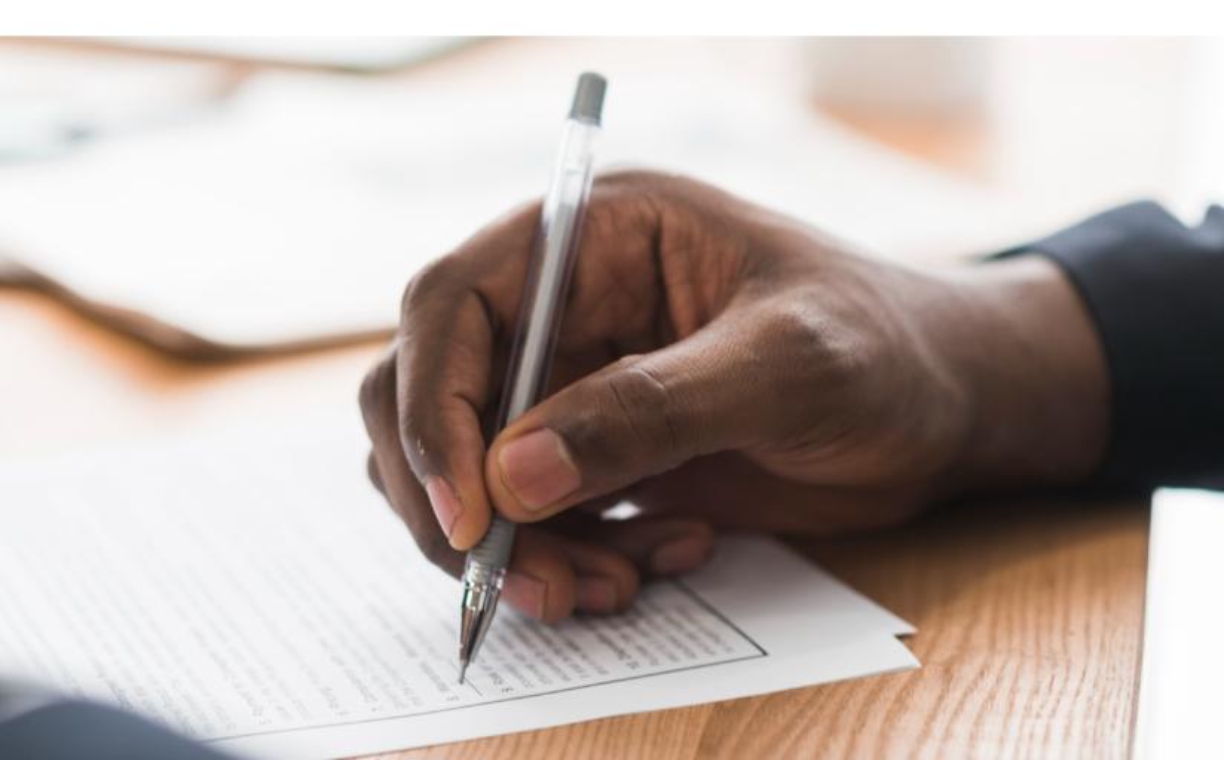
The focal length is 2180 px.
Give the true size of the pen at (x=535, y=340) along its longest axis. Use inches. 5.5
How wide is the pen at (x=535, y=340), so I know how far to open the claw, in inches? 0.3
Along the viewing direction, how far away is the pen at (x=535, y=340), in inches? 19.2
